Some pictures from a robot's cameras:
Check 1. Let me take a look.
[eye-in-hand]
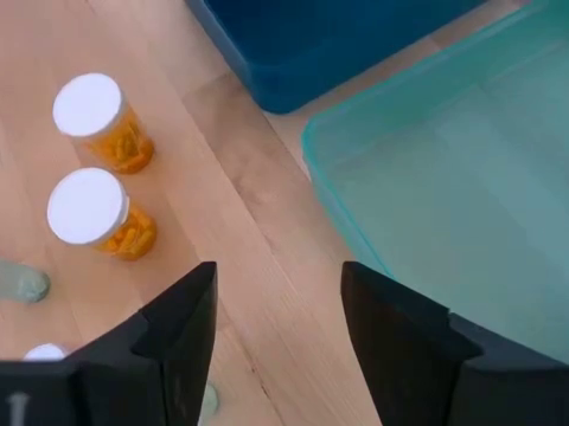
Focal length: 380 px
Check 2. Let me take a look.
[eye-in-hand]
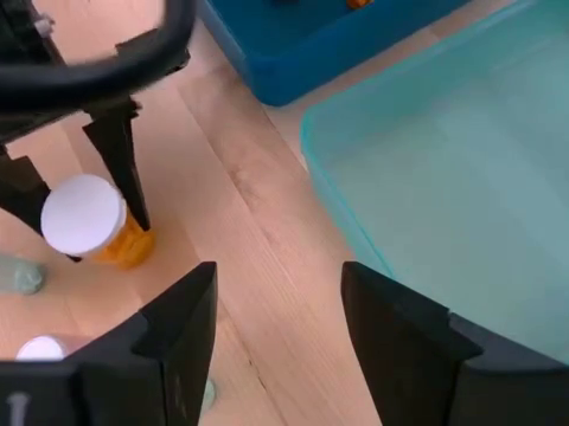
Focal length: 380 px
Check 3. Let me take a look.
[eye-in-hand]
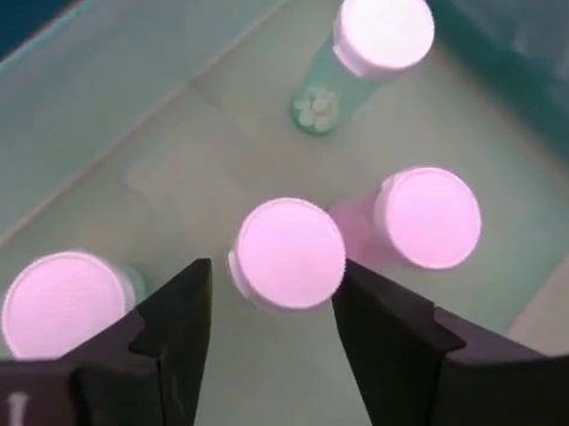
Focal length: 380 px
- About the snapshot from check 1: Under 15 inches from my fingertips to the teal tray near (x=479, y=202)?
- Yes.
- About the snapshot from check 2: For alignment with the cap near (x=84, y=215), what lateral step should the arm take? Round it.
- That's 4 inches to the left.
